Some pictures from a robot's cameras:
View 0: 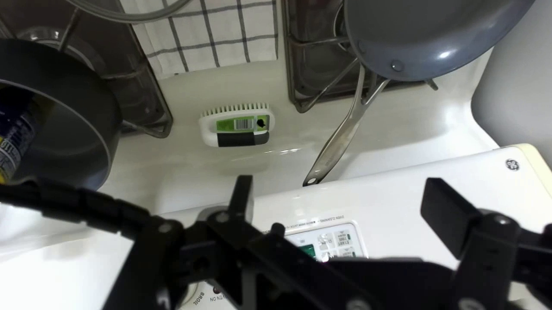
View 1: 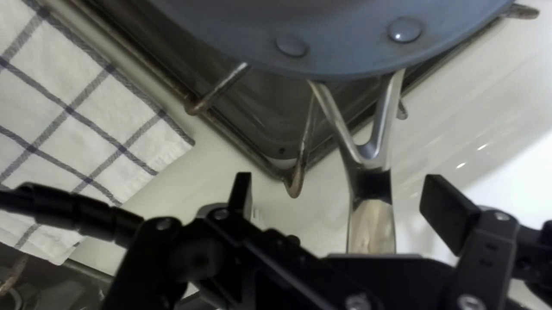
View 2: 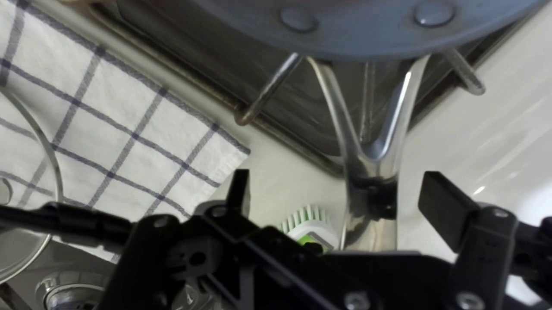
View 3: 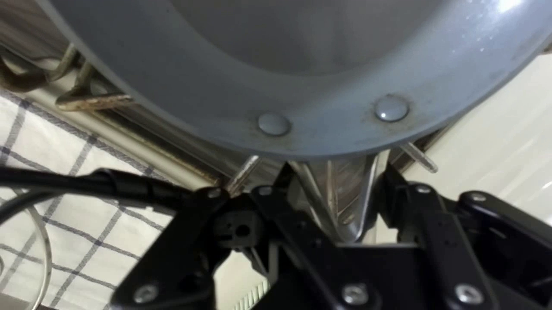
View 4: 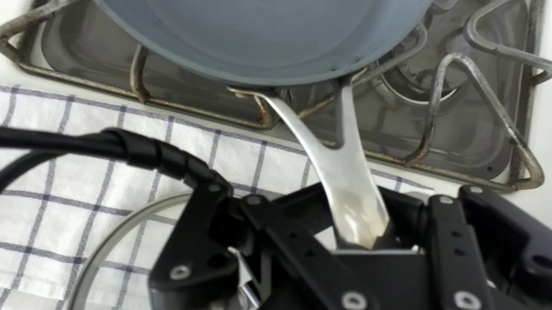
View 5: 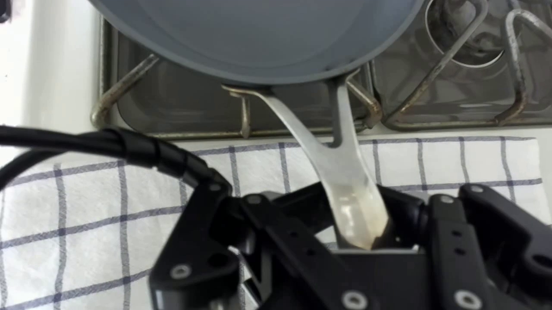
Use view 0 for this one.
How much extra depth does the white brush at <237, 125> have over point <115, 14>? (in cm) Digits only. 12.3
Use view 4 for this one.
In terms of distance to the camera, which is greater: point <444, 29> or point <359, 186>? point <444, 29>
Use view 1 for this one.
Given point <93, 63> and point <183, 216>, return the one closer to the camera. point <93, 63>
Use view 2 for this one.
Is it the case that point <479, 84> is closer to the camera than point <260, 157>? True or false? True
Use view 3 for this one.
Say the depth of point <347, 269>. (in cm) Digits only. 7.8
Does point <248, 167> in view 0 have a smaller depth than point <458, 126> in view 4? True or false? False
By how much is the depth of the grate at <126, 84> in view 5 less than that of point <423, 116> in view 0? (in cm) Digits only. 30.9
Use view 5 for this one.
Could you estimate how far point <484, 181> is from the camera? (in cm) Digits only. 26.2
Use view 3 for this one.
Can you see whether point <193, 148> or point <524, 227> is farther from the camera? point <193, 148>
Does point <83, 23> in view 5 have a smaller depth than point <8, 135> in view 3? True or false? False
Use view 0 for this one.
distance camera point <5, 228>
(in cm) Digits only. 46.3
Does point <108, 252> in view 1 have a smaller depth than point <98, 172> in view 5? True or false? False
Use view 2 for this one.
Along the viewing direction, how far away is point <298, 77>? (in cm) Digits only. 21.4
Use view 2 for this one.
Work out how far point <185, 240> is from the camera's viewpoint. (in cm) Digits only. 10.1
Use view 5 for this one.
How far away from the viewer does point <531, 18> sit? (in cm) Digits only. 27.0
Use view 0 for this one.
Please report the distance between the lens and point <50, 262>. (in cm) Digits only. 41.4
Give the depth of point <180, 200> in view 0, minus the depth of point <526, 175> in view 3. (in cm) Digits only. 26.2
